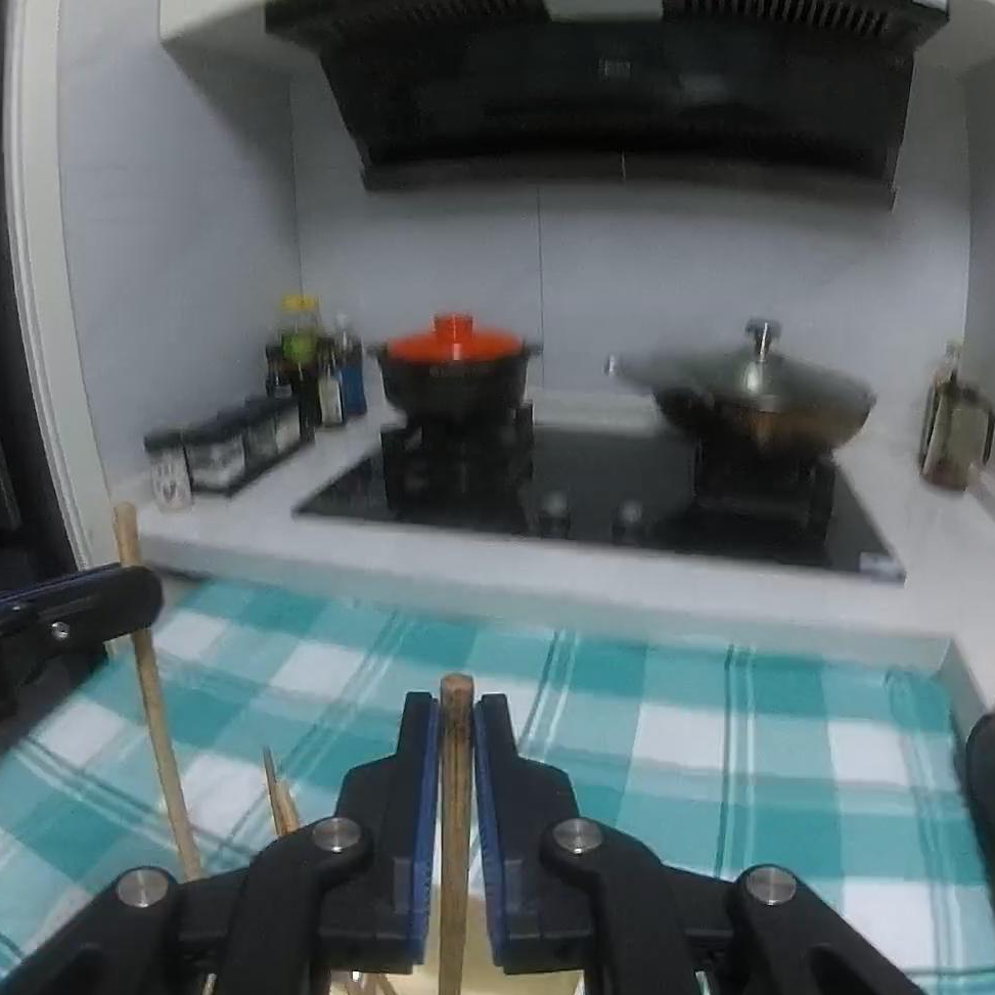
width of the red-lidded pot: 20.3 cm.
